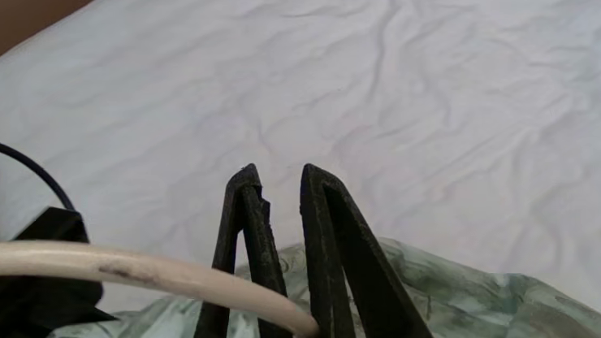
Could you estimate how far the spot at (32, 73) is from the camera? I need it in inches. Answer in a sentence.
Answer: The distance between the lens and the spot at (32, 73) is 30.5 inches.
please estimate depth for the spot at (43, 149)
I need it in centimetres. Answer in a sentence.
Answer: The range from the camera to the spot at (43, 149) is 69.7 centimetres.
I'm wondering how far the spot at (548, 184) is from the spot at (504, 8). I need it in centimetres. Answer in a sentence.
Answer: The distance of the spot at (504, 8) from the spot at (548, 184) is about 25.3 centimetres.
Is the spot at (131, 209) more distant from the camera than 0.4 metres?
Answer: Yes
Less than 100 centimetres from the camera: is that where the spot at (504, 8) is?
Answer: Yes
